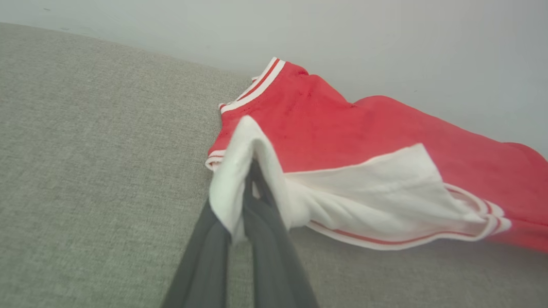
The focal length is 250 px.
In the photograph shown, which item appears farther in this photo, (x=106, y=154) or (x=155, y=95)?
(x=155, y=95)

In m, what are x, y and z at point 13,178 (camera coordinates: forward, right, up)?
(0.132, -0.153, -0.015)

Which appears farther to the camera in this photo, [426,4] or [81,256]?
[426,4]

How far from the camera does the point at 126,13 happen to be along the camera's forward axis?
15.49 inches

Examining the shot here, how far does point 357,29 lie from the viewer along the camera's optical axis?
40.1 centimetres

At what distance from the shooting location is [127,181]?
6.07 inches

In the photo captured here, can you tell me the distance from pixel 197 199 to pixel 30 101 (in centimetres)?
15.3

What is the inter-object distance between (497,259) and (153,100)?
30.8 cm

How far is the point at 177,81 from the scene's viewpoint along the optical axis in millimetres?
246

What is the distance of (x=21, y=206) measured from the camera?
125 mm

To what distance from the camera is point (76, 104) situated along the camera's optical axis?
0.183 m

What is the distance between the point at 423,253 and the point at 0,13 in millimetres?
692

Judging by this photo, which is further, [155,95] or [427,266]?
[155,95]

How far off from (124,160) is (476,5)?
19.65 inches

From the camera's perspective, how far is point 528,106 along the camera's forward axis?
1.621 feet

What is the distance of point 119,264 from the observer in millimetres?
123

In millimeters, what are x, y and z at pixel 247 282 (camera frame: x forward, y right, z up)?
(135, -14, -68)

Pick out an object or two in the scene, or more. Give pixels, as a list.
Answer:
- white sleeve (367, 198)
